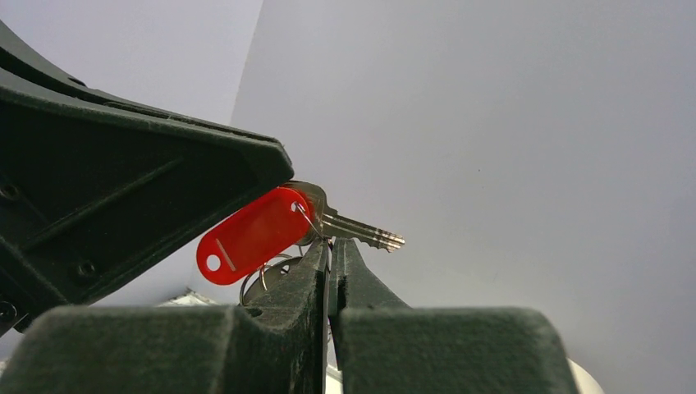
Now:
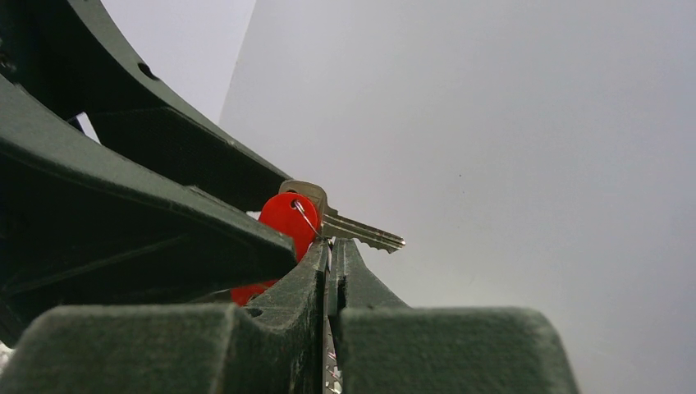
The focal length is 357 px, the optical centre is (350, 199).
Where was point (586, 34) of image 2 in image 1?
[610, 16]
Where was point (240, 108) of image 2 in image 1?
[251, 109]
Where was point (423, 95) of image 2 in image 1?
[439, 88]
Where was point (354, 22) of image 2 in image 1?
[364, 16]
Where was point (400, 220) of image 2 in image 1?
[418, 217]
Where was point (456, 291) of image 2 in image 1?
[479, 289]
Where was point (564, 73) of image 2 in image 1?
[587, 58]
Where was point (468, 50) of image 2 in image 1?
[484, 39]
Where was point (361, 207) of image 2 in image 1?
[378, 205]
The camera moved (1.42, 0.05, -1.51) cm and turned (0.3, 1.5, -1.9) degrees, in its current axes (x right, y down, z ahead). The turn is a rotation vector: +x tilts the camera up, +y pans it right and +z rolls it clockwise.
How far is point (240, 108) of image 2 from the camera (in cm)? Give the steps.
Same point in image 1: (251, 109)
Lens distortion: small
Without the rotation = (251, 109) rotated by (-0.3, -1.5, 1.9) degrees = (244, 107)
Parallax in x = 244 - 240 = 4 px, too small to triangulate
Depth ≈ 81.0 cm
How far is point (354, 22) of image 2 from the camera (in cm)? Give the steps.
Same point in image 1: (364, 16)
Lens distortion: small
Without the rotation = (364, 16) rotated by (-0.3, -1.5, 1.9) degrees = (361, 19)
Parallax in x = 361 - 354 = 7 px, too small to triangulate
Depth ≈ 71.0 cm
